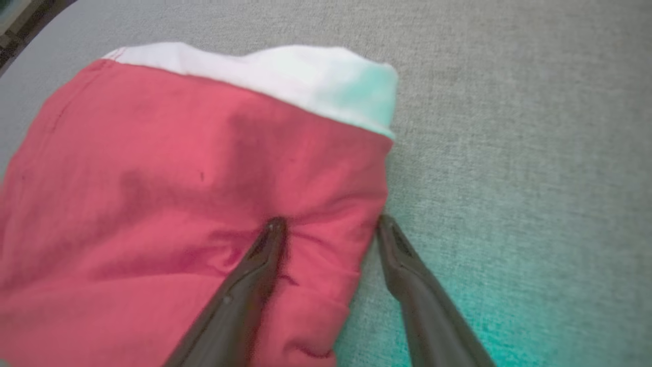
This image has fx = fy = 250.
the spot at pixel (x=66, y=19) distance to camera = 31.5 centimeters.
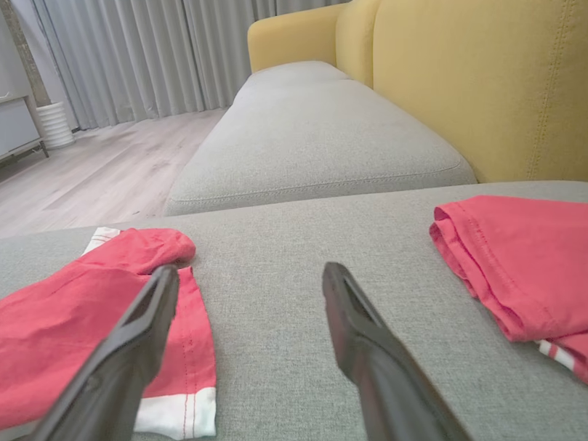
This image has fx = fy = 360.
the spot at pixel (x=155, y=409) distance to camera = 18.7 centimeters.
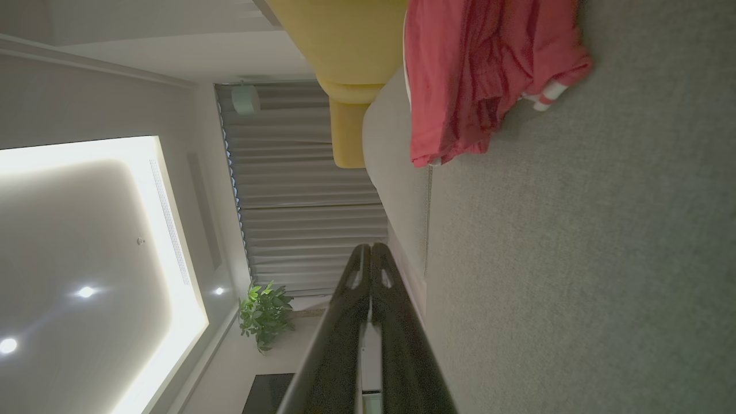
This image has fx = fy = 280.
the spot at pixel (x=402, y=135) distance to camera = 67.5 centimeters.
